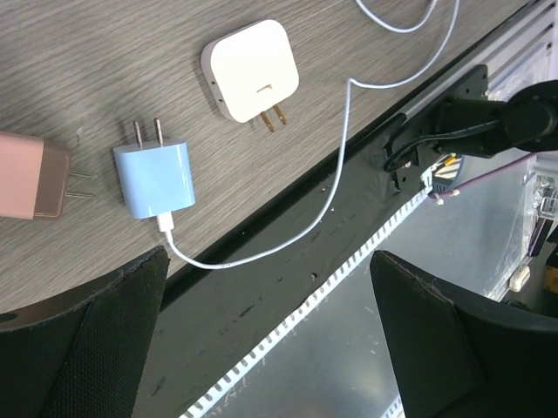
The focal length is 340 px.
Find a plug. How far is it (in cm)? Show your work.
Position in the image: (153, 169)
Opposite edges: (119, 174), (188, 160)
Span in the image = √((188 - 119)² + (174 - 160)²) = 70 px
Physical span ≈ 4.2 cm
Distance = focal length × physical span / span in the image = 340 × 4.2 / 70 = 20.4 cm
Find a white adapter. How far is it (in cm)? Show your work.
Position in the image: (248, 67)
Opposite edges: (236, 31), (268, 109)
Span in the image = √((268 - 236)² + (109 - 31)²) = 84 px
Physical span ≈ 5.6 cm
Distance = focal length × physical span / span in the image = 340 × 5.6 / 84 = 22.7 cm
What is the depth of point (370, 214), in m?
0.387
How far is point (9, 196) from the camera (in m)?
0.166
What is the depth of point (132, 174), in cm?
20.1
